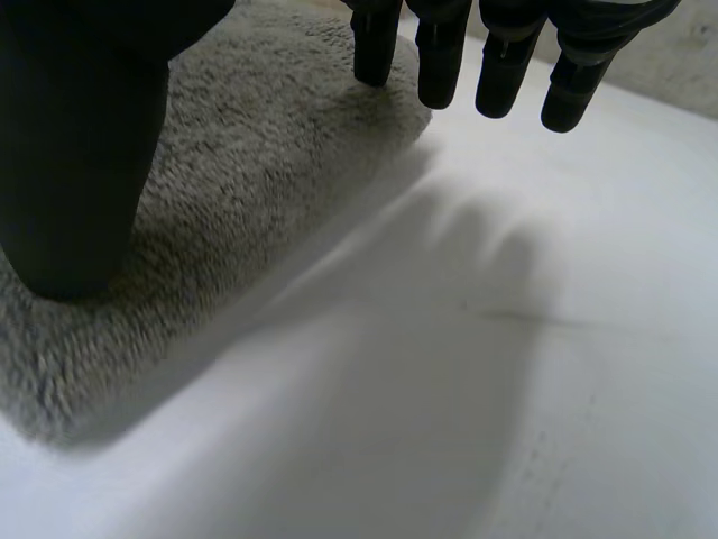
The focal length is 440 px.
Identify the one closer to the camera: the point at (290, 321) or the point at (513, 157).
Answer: The point at (290, 321).
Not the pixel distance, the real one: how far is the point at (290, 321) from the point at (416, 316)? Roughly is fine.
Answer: 4cm.
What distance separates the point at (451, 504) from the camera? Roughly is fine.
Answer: 11cm.
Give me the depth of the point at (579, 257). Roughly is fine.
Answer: 20cm.
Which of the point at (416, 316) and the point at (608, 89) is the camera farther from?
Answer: The point at (608, 89).
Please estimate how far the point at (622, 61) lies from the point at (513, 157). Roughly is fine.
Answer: 38cm.
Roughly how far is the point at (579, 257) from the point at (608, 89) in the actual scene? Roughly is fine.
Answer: 43cm.
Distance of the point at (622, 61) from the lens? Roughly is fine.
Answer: 52cm.
